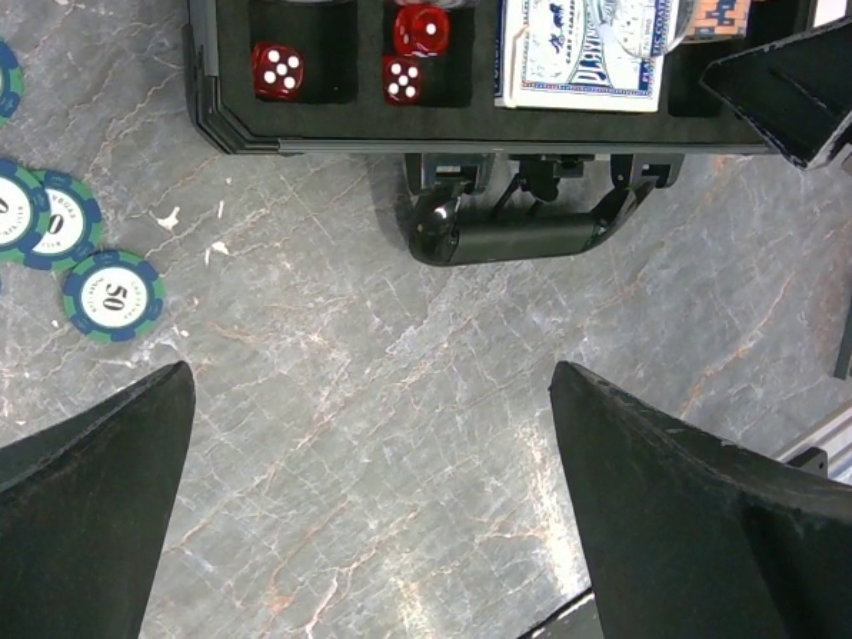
What is the Euclidean distance between the red dice at column 275, row 59 and the red die at column 422, row 23?
They're about 0.063 m apart.
